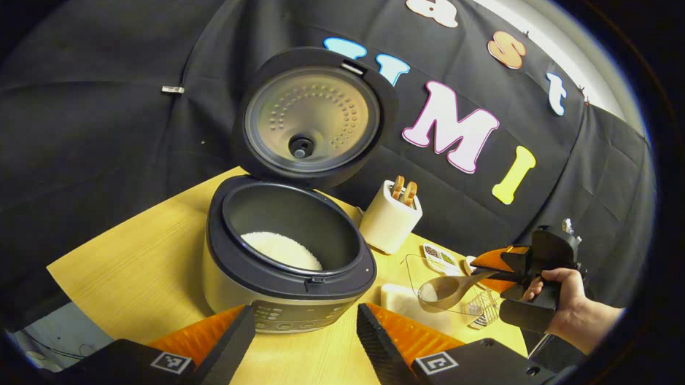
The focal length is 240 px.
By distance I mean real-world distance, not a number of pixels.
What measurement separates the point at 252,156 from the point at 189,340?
0.31 metres

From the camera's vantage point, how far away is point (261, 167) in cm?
35.2

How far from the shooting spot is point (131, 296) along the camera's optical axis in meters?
0.18

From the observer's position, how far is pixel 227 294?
191 millimetres

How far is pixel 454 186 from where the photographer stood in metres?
0.89

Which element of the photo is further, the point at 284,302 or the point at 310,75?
the point at 310,75

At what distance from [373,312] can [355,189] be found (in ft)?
2.57

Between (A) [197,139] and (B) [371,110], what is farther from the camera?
(A) [197,139]

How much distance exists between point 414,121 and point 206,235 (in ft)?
2.68

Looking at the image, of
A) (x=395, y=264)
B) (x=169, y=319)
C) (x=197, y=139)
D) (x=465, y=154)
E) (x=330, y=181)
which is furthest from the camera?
(x=465, y=154)

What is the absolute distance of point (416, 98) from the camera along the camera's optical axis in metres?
0.79

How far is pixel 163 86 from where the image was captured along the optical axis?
57.4 centimetres

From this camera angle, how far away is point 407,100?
2.593ft

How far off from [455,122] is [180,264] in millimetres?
977

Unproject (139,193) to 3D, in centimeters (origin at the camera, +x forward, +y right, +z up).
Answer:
(66.3, -79.1, 0.6)

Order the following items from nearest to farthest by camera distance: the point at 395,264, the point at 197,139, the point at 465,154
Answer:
the point at 395,264 < the point at 197,139 < the point at 465,154

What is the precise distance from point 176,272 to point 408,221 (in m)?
0.53

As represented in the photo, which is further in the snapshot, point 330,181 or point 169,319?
point 330,181

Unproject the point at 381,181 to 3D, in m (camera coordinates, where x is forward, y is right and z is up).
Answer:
(0.891, 0.153, 0.047)

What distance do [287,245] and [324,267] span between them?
79 mm

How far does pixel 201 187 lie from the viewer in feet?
1.71

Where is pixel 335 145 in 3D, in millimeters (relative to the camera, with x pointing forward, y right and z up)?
(377, -9, 88)

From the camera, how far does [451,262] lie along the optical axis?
74.0 cm
